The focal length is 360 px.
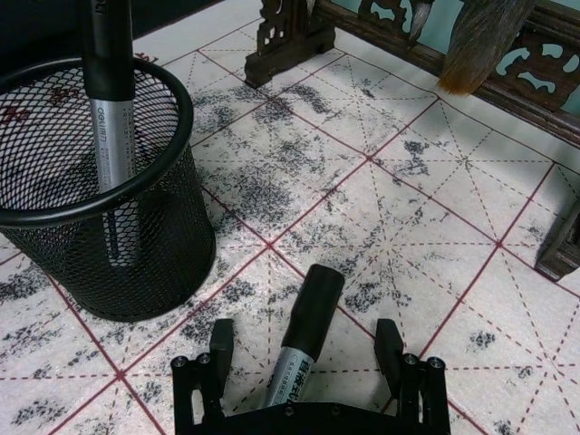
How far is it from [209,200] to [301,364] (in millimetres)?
118

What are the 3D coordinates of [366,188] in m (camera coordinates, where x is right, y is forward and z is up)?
(0.052, 0.238, 0.020)

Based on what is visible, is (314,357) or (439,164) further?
(439,164)

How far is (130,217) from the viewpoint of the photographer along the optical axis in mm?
127

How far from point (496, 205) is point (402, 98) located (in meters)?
0.118

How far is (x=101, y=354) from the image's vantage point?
0.172 meters

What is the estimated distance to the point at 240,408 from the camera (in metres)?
0.162

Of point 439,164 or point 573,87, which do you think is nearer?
point 573,87

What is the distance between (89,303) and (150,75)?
11.0cm

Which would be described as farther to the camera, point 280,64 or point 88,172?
point 280,64

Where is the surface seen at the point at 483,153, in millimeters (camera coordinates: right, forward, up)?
(144, 262, 47)

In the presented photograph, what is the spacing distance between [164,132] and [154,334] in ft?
0.332

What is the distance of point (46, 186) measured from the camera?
0.653ft

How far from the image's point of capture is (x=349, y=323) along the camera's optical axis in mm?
185

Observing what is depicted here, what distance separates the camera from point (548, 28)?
177 mm

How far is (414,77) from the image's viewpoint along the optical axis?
313mm

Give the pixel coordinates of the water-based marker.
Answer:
[312, 304]

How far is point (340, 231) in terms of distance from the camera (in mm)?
217
